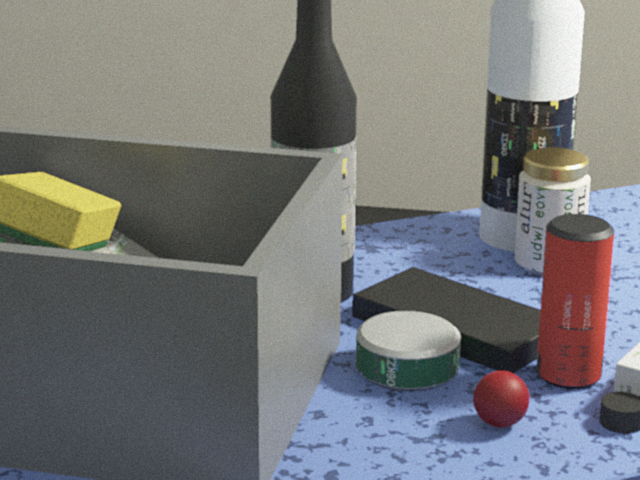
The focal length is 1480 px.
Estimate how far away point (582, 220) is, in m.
1.166
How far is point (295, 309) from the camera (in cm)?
108.5
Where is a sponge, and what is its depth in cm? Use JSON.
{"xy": [55, 213], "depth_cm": 107.3}
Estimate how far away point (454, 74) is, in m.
3.689
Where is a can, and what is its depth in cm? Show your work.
Position in the image: (408, 351)
Edge pixels: (356, 351), (459, 351)
Apparent size = 459 - 356 = 103 px
Real size ≈ 8.3 cm
Distance = focal length * real size / apparent size = 1480 * 8.3 / 103 = 119.3 cm
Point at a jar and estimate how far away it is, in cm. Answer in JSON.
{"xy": [547, 198], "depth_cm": 136.9}
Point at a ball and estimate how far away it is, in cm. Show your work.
Position in the image: (501, 399)
Edge pixels: (481, 379), (520, 418)
Apparent size = sqrt((520 - 481)^2 + (418 - 379)^2) = 55 px
Real size ≈ 4.1 cm
Distance = focal length * real size / apparent size = 1480 * 4.1 / 55 = 110.3 cm
